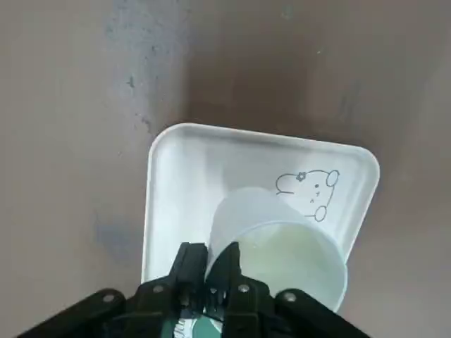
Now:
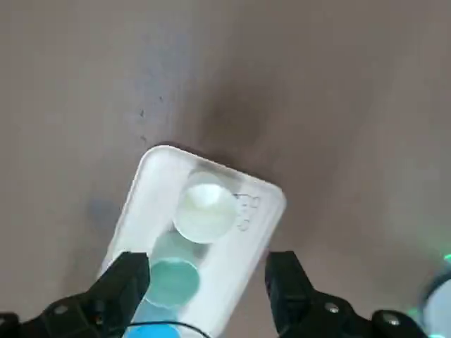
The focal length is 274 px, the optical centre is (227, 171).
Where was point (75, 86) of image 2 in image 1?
[16, 63]
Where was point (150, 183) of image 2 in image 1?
[172, 184]
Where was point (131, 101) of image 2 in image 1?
[108, 65]
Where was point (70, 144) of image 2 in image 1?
[43, 154]
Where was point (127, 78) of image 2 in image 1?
[91, 28]
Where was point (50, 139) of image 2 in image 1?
[13, 153]
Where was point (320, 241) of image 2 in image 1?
[436, 212]
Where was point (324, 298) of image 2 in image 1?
on the gripper
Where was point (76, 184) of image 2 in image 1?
[72, 208]
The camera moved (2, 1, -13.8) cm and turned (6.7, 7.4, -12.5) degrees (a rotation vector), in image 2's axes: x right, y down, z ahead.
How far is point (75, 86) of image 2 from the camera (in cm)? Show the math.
Match in image 1: (16, 63)
Lens distortion: small
With the camera's turn undone = (16, 63) rotated by (-6.7, -7.4, 12.5) degrees = (-5, 40)
Parallax in x = -5 − 75 = -80 px
Pixels from centre = -5 − 227 = -232 px
Depth = (focal length × move right − pixels from centre × move ahead) / parallax = (274 × 2 − (-232) × (-13.8)) / (-80) = (548 − 3201.6) / (-80) = -2653.6 / (-80) = 33.2 cm
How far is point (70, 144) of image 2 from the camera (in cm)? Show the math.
Match in image 1: (43, 154)
Lens distortion: small
With the camera's turn undone = (43, 154) rotated by (-6.7, -7.4, 12.5) degrees = (-6, 139)
Parallax in x = -6 − 70 = -76 px
Pixels from centre = -6 − 227 = -233 px
Depth = (focal length × move right − pixels from centre × move ahead) / parallax = (274 × 2 − (-233) × (-13.8)) / (-76) = (548 − 3215.4) / (-76) = -2667.4 / (-76) = 35.1 cm
